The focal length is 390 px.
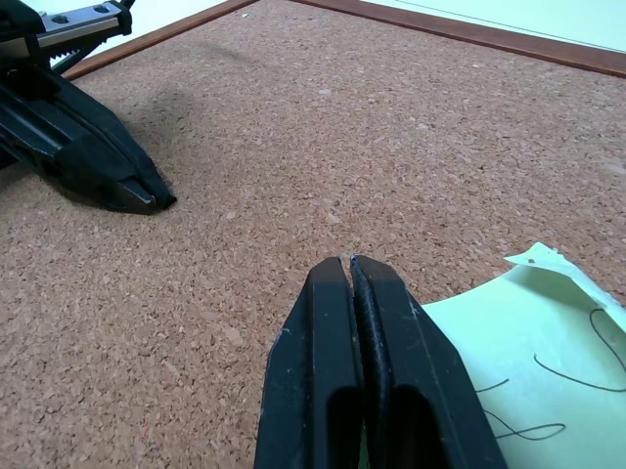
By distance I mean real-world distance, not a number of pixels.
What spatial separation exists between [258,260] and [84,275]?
0.058 metres

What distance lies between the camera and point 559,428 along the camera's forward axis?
0.079 meters

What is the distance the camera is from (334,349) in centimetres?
6.4

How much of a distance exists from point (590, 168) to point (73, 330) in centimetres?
17.1

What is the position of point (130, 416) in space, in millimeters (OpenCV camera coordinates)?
(-43, 44, 92)

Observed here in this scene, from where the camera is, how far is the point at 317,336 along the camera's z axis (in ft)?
0.217

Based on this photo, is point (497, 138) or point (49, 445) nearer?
point (49, 445)

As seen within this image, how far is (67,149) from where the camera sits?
12.8 centimetres

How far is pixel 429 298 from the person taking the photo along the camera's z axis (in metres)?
0.104

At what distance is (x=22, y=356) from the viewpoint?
0.107 metres

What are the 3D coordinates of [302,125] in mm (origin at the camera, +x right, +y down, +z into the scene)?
(-2, -46, 166)

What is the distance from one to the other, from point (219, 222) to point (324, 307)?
0.071 meters

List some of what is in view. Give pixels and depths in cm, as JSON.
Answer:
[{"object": "corkboard", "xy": [411, 127], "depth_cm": 15.6}, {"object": "green note", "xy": [534, 391], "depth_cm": 8.5}]

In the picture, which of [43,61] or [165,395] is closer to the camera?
[165,395]

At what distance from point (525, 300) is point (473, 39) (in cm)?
15.9

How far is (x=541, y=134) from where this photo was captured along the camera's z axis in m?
0.143

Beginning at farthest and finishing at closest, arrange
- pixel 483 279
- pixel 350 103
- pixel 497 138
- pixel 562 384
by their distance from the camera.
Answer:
pixel 350 103, pixel 497 138, pixel 483 279, pixel 562 384

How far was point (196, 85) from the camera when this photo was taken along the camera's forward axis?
0.205m
